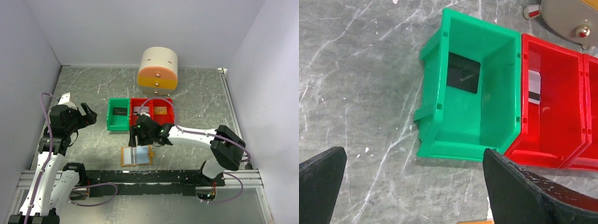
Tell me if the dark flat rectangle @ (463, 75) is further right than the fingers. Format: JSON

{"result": true}

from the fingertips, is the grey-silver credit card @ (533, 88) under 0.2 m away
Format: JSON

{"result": false}

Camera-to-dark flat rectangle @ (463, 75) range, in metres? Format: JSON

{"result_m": 0.390}

